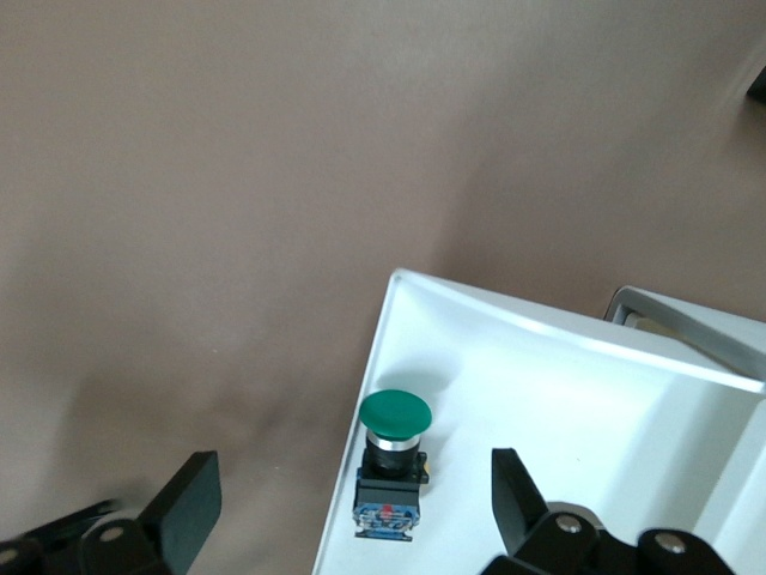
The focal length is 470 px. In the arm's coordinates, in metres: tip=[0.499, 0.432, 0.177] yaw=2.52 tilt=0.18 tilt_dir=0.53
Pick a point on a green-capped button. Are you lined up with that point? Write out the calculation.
Green-capped button: pixel (395, 413)
Where the gripper would land: (376, 354)
Error right in the picture ≈ 0.011 m
Error up in the picture ≈ -0.025 m
Picture right, in the arm's axes = (cos(yaw), sin(yaw)) = (cos(2.52), sin(2.52)) = (-0.813, 0.582)
Picture up, in the arm's axes = (-sin(yaw), cos(yaw)) = (-0.582, -0.813)
Move = error right · picture right + error up · picture up = 0.011 · (-0.813, 0.582) + (-0.025) · (-0.582, -0.813) = (0.006, 0.027) m
New position = tip + move = (0.499, 0.432) + (0.006, 0.027) = (0.505, 0.459) m
Length of the move = √(0.006² + 0.027²) = 0.028 m
Lined up (within 0.02 m)? 0.028 ≥ 0.02, so no
